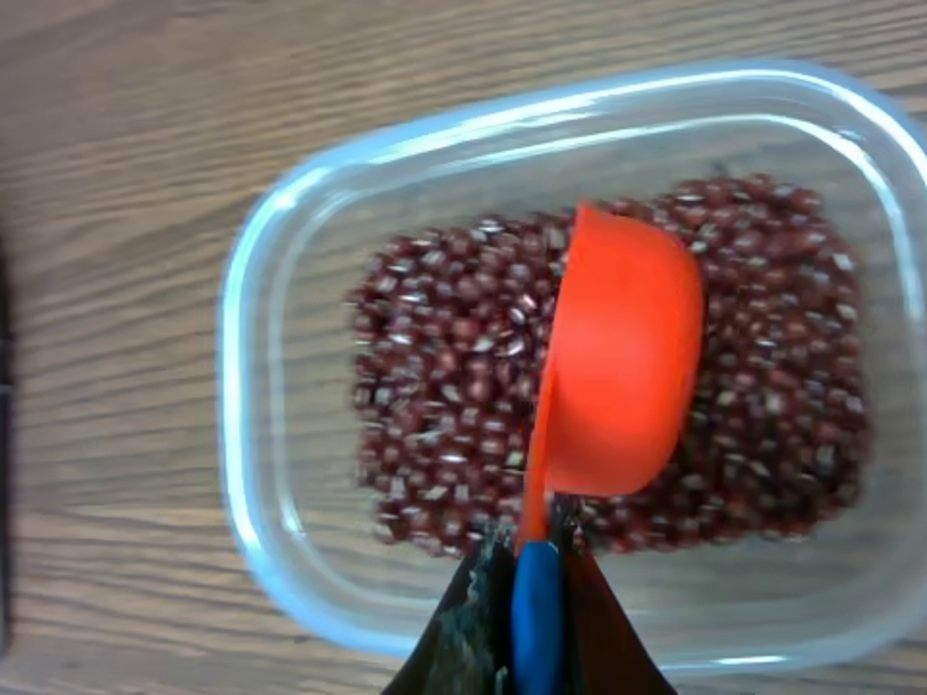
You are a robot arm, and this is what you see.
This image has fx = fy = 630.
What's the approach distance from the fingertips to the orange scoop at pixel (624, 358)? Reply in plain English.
To be level with the orange scoop at pixel (624, 358), the gripper must still advance 30 mm.
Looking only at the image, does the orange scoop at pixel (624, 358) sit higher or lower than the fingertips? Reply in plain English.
The orange scoop at pixel (624, 358) is higher in the image.
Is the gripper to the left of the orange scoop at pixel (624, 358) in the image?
Yes
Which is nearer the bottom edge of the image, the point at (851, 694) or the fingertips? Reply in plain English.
The point at (851, 694) is closer to the bottom edge than the fingertips.
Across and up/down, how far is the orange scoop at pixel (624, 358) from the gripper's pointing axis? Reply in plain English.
Aligning the claw with the orange scoop at pixel (624, 358) in gripper coordinates takes 14 mm right and 22 mm up.
